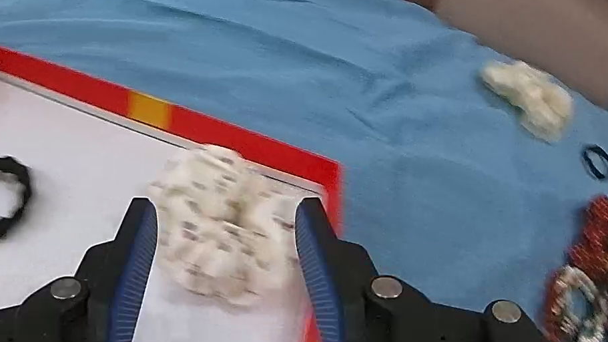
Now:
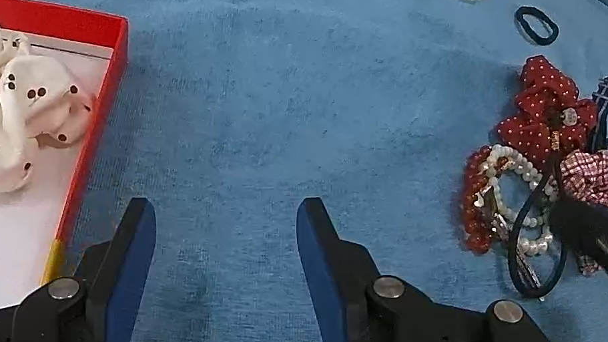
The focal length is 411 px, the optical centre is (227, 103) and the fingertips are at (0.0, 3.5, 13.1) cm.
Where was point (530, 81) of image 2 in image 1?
[593, 215]
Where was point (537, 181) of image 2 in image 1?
[594, 294]
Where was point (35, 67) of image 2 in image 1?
[290, 206]
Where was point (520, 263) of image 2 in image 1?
out of view
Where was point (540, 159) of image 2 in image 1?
[597, 277]
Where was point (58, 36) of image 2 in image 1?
[278, 168]
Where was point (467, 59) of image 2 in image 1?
[550, 198]
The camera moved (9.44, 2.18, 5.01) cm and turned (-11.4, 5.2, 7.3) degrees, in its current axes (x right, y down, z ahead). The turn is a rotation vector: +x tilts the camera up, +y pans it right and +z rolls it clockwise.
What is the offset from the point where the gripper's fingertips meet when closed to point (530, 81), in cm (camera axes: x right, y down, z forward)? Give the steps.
In image 1: (593, 215)
Lens distortion: too large to triangulate
Depth ≈ 23.2 cm
Right of the camera ≈ 21.4 cm
Down from the camera ≈ -1.5 cm
Offset = (right, down, depth) - fingertips = (21.4, -1.5, 23.2) - (0.0, 3.5, 13.1) = (21.4, -5.0, 10.1) cm
Would closing now pinch that exact spot? no
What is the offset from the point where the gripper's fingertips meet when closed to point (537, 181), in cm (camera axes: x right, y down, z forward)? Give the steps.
In image 1: (594, 294)
Lens distortion: too large to triangulate
Depth ≈ 20.3 cm
Right of the camera ≈ 19.7 cm
Down from the camera ≈ 4.9 cm
Offset = (right, down, depth) - fingertips = (19.7, 4.9, 20.3) - (0.0, 3.5, 13.1) = (19.7, 1.4, 7.2) cm
Would closing now pinch that exact spot? no
